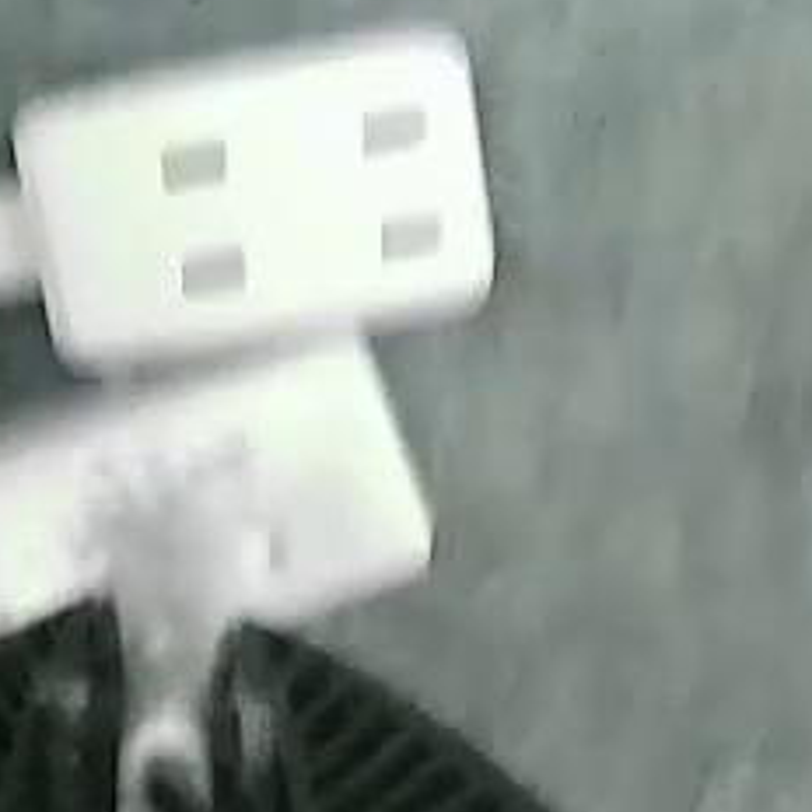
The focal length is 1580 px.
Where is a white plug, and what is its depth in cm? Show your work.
Location: (285, 194)
Edge pixels: (202, 63), (248, 343)
Size in the image = √((248 − 202)² + (343 − 63)²) = 284 px
Real size ≈ 3.1 cm
Distance from the camera = focal length × real size ÷ size in the image = 1580 × 3.1 ÷ 284 = 17.2 cm
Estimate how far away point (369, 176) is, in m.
0.172
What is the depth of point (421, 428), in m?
0.201
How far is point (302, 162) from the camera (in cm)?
17.1
